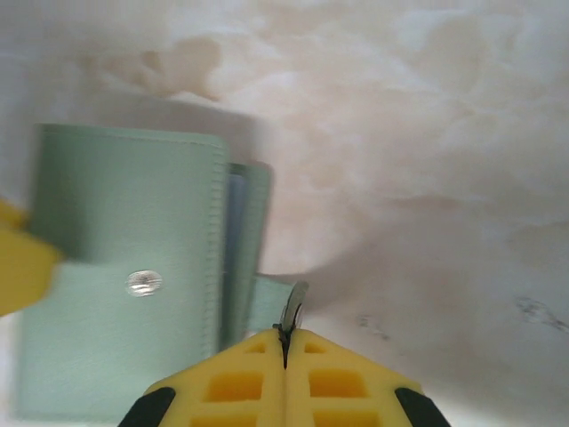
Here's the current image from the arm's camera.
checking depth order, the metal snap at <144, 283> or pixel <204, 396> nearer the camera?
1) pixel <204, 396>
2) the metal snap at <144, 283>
1
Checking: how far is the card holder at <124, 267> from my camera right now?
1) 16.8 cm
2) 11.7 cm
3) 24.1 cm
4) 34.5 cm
2
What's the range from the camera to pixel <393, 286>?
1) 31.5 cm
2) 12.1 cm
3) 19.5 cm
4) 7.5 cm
2
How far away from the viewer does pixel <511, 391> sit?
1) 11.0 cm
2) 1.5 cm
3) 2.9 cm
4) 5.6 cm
1
